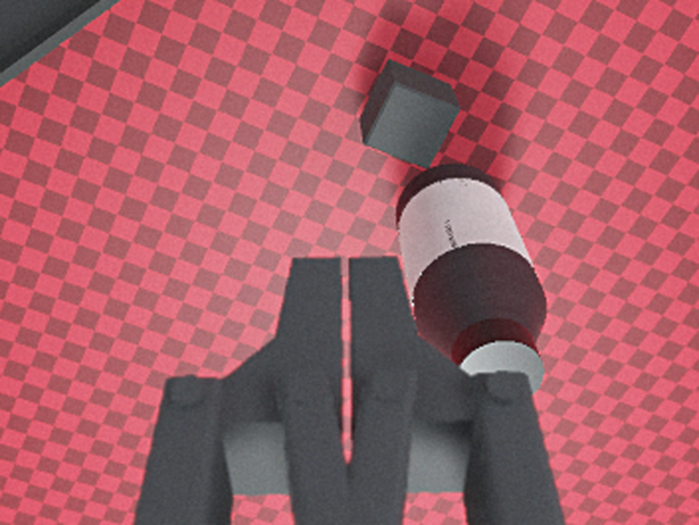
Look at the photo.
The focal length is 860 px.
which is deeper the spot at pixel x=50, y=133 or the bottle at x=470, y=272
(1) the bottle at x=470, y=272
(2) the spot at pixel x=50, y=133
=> (2)
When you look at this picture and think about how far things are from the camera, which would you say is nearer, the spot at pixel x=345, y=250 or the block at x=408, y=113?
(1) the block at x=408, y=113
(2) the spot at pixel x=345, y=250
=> (1)
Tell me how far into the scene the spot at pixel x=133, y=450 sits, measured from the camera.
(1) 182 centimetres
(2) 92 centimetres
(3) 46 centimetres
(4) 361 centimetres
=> (3)
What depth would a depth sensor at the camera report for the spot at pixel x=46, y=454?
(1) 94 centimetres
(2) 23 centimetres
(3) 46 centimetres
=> (3)
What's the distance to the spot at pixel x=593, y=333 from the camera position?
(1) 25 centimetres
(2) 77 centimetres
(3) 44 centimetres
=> (3)
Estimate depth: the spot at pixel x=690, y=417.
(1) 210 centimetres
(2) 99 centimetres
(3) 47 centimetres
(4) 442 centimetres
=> (3)
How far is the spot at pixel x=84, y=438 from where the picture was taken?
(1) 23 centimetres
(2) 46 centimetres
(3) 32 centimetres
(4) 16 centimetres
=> (2)
